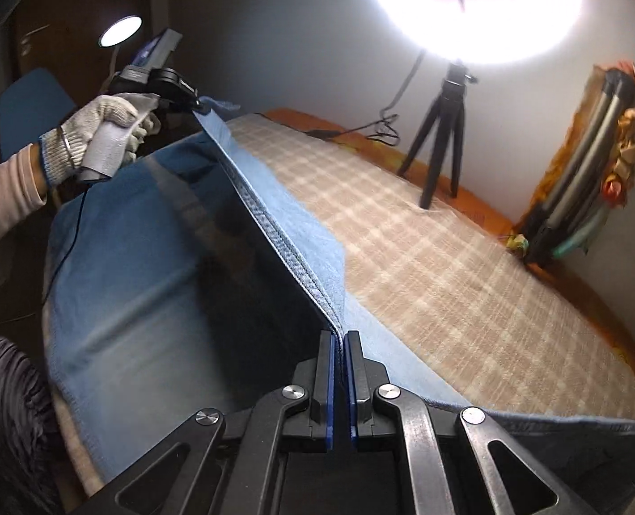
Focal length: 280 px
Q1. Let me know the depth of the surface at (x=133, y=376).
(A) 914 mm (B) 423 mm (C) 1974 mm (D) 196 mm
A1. (D)

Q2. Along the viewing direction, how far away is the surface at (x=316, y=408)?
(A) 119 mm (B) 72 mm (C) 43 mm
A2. (B)

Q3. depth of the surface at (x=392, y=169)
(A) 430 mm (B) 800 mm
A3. (A)

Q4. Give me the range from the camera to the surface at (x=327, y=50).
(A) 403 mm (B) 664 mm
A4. (A)

